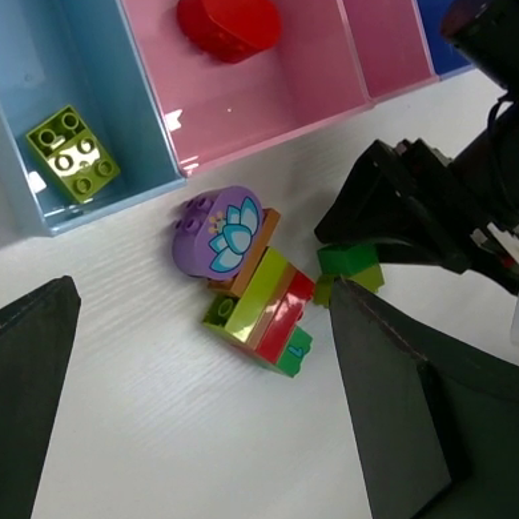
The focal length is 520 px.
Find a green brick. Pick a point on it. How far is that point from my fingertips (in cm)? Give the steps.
Where the fingertips would meet: pixel (200, 290), depth: about 14.9 cm
Green brick: pixel (76, 161), depth: about 28.9 cm
Ahead = object depth - fingertip depth = 28.9 - 14.9 = 14.0 cm
Right of the fingertips: about -7.5 cm
Down from the fingertips: about -5.4 cm
Straight-line distance = sqrt(ahead^2 + right^2 + down^2) = sqrt(14.0^2 + (-7.5)^2 + (-5.4)^2) = 16.8 cm
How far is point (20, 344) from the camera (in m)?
0.111
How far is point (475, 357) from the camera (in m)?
0.087
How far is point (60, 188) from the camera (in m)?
0.290
